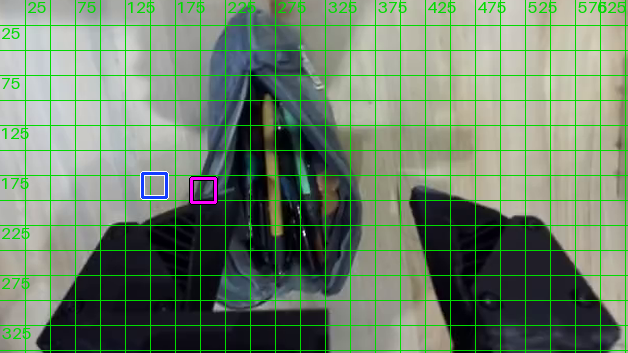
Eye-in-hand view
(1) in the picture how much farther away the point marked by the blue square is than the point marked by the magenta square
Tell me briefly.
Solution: Roughly 9.2 cm farther from the camera.
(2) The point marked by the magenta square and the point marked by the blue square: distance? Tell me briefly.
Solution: Best guess: 11.6 cm.
